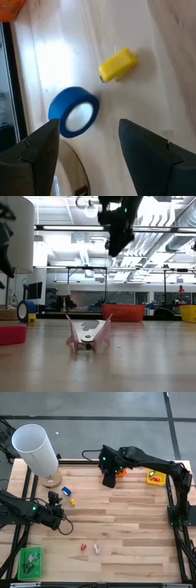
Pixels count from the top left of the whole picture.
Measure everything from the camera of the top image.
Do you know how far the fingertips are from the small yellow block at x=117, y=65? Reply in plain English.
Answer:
The small yellow block at x=117, y=65 is located 10cm from the end effector's fingertips.
